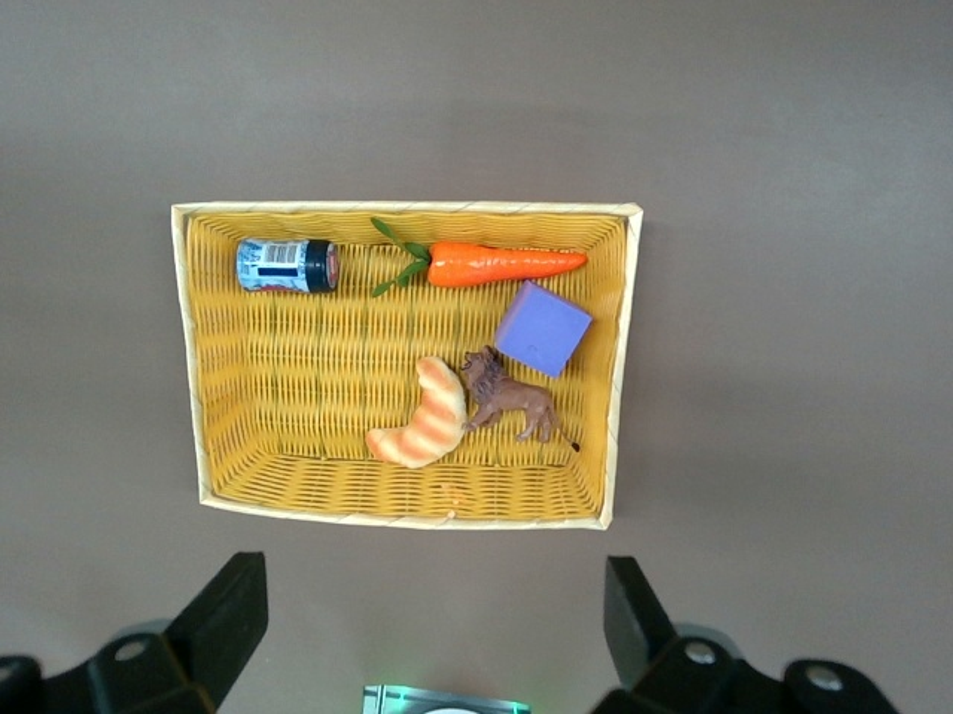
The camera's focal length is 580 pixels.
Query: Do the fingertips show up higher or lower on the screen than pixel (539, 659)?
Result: higher
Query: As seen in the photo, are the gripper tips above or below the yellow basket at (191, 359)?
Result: below
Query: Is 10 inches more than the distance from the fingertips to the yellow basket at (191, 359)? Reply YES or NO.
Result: NO
